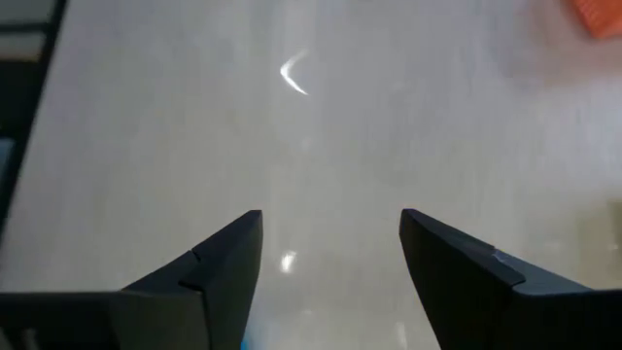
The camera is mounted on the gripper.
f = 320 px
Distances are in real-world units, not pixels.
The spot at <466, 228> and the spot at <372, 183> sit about 82 millimetres from each other.
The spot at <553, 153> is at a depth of 265 millimetres.
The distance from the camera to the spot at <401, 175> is 267 millimetres.
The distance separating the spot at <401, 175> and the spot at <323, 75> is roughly 119 millimetres.
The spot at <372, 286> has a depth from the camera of 243 millimetres.
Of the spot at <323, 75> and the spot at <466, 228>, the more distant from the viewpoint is the spot at <323, 75>.
